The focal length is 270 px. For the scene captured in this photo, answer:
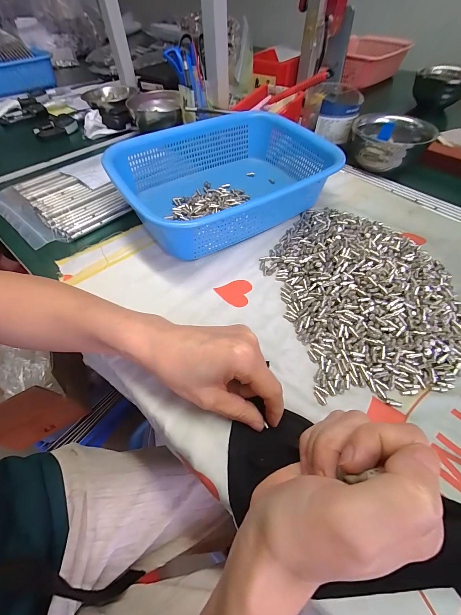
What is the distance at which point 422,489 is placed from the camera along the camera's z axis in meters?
0.09

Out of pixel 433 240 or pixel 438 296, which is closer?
pixel 438 296

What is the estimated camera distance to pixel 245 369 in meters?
0.18

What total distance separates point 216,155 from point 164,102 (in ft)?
0.86

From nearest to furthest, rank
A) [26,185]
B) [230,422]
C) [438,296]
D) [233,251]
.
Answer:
[230,422] < [438,296] < [233,251] < [26,185]

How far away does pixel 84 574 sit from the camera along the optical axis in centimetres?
31.6

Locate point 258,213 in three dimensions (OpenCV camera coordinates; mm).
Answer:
(39, -132, 374)

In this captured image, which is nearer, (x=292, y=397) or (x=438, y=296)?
(x=292, y=397)

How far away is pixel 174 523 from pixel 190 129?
0.57 m

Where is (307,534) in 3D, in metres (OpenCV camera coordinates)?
(0.030, 0.087, 0.103)

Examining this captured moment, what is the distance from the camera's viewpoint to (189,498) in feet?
1.30

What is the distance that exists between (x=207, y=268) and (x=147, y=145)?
0.21 meters

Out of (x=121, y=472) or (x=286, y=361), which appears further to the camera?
(x=121, y=472)

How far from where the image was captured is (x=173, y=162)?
1.352 feet

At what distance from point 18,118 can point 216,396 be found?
851 millimetres

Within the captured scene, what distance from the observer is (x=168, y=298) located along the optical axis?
296 mm

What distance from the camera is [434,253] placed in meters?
0.33

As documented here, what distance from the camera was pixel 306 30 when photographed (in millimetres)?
583

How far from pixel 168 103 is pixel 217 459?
68.0 centimetres

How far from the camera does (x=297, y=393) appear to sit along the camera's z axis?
0.758 ft

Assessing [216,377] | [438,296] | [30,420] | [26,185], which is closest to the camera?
[216,377]

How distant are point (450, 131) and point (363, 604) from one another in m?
0.75

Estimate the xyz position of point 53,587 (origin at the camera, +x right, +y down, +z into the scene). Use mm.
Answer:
(-169, 267, 255)
